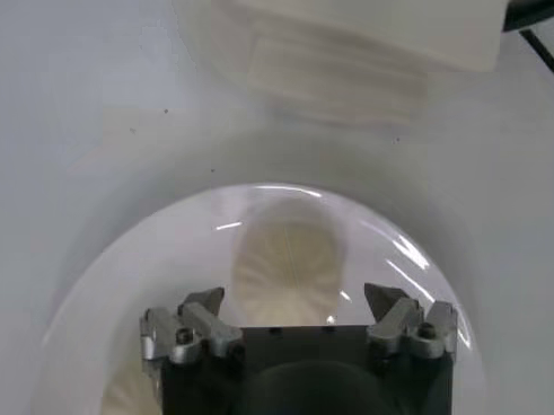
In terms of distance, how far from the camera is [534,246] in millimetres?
312

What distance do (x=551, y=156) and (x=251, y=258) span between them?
28.0 cm

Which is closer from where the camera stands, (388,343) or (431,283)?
(388,343)

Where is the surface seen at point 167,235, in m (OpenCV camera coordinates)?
(-0.079, 0.020, 0.270)

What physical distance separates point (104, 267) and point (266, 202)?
123mm

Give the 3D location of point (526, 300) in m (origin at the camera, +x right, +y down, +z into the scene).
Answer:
(0.211, 0.079, 0.305)

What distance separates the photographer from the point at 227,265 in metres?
0.281

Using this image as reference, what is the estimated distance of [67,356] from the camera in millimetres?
255

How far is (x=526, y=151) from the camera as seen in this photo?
322 mm

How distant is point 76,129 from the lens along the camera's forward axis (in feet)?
0.965

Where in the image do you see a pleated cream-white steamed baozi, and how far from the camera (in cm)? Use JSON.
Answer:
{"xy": [288, 255], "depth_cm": 28.0}

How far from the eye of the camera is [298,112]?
309 mm

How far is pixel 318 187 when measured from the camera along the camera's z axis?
0.303 m

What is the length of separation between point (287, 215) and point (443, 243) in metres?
0.136

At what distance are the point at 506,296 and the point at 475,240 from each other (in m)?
0.053

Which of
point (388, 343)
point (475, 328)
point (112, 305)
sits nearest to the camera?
point (388, 343)

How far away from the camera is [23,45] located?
0.300 meters

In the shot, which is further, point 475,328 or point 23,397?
point 475,328
